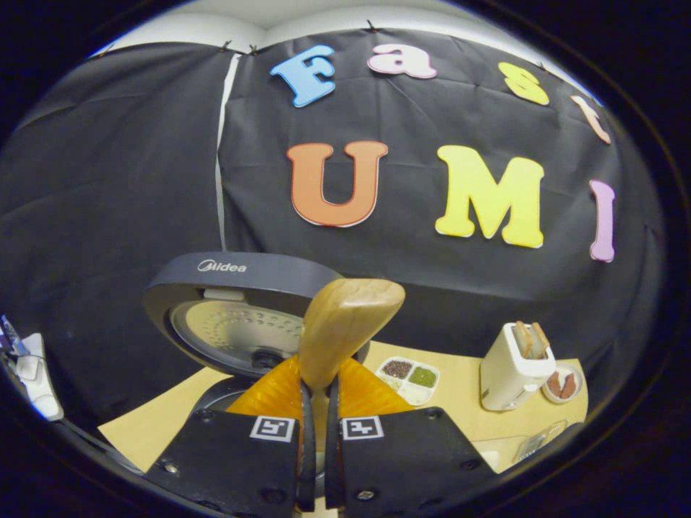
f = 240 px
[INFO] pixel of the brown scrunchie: Brown scrunchie not visible
[INFO] camera range gap the spot at pixel (481, 401) over the cooker lid at (233, 320) (millimeters): 186
[INFO] depth order the spot at pixel (180, 297) vs the spot at pixel (316, 152) - farther: spot at pixel (316, 152)
